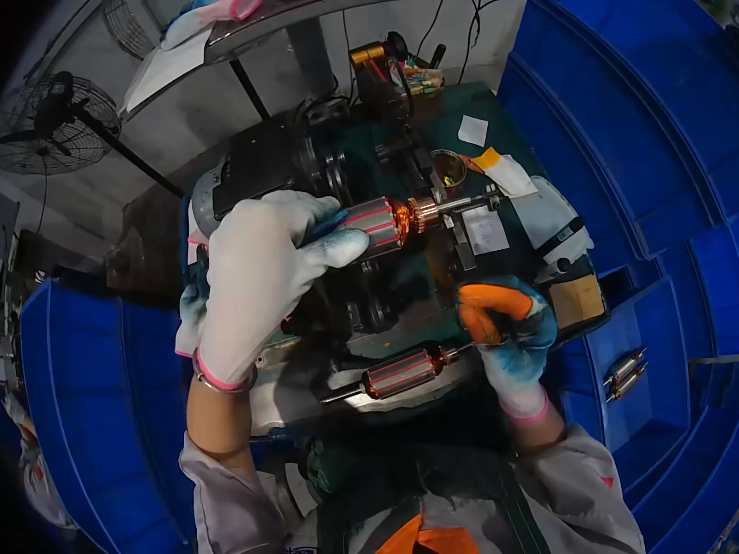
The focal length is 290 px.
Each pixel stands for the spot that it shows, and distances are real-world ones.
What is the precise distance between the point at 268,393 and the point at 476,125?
587 mm

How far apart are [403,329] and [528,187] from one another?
11.91 inches

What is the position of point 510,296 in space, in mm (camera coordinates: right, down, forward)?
(95, 14, 176)

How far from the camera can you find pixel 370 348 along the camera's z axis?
1.297 feet

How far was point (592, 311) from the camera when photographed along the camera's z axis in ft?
1.121

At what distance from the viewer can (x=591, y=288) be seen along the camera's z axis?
347 millimetres

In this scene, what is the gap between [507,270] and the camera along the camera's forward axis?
370 millimetres

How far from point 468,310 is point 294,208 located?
133 mm

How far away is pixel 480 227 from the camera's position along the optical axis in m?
0.379

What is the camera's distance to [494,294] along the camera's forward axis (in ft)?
0.589

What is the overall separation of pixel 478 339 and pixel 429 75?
1.321 feet

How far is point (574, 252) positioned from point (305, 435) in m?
0.526

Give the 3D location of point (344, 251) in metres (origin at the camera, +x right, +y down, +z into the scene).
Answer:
(-0.017, -0.018, 0.197)

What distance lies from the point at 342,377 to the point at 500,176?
0.396m

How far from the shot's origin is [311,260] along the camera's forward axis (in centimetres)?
18.4

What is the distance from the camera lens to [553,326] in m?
0.178

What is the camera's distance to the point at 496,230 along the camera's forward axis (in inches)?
14.62

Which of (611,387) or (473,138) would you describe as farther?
(611,387)

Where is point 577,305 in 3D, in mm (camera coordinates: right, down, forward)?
(314, 45, 347)
